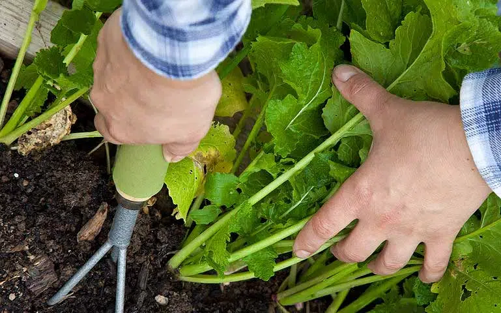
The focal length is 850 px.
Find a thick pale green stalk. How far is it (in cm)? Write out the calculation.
Location: (262, 193)
Opposite edges: (169, 263), (362, 115)
Apparent span = √((362 − 169)² + (263 − 115)²) = 243 px
Real span ≈ 20.4 cm
Depth = focal length × real span / apparent span = 850 × 20.4 / 243 = 71.4 cm
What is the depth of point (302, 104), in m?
0.685
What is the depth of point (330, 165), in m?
0.691
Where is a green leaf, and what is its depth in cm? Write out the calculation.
Location: (302, 109)
Opposite edges: (285, 156), (314, 44)
Apparent span = √((314 − 285)² + (156 − 44)²) = 116 px
Real span ≈ 9.2 cm
Depth = focal length × real span / apparent span = 850 × 9.2 / 116 = 67.4 cm
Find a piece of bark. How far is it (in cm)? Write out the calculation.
Location: (94, 224)
Opposite edges: (79, 242), (107, 204)
Apparent span = √((107 − 79)² + (242 − 204)²) = 47 px
Real span ≈ 4.2 cm
Depth = focal length × real span / apparent span = 850 × 4.2 / 47 = 76.0 cm
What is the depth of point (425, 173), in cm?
64.7
